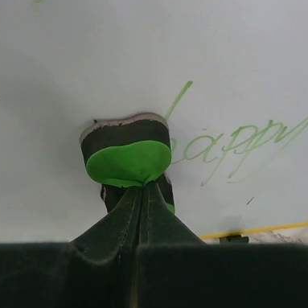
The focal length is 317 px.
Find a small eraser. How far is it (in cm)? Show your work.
Pixel: (127, 158)
Endpoints: (84, 159), (169, 145)
Span in pixels = √((169 − 84)² + (159 − 145)²) = 86 px
Physical span ≈ 3.6 cm
Distance from the camera = focal length × physical span / span in pixels = 317 × 3.6 / 86 = 13.3 cm
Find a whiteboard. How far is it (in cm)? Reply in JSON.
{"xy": [139, 25], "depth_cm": 10.6}
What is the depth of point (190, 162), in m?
0.171
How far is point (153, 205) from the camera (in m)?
0.112
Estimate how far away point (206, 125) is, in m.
0.150
